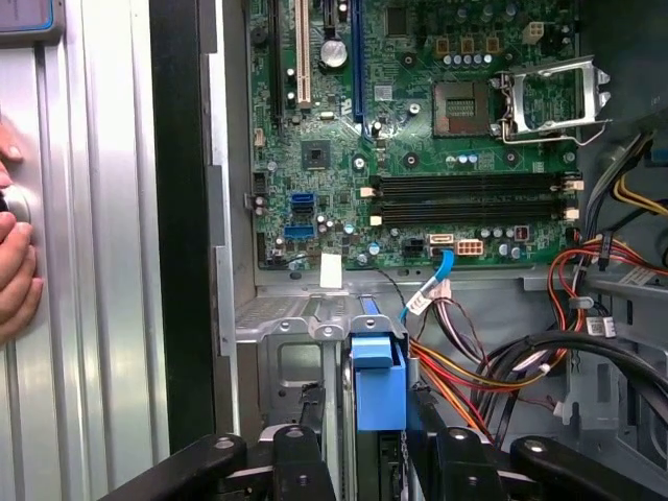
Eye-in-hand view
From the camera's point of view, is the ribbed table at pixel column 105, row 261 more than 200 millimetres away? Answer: yep
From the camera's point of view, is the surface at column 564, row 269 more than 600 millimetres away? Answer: nope
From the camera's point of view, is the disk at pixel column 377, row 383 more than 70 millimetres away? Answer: yep
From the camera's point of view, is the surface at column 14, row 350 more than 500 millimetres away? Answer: nope
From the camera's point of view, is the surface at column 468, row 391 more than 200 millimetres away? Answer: yep
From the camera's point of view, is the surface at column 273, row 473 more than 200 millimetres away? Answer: nope
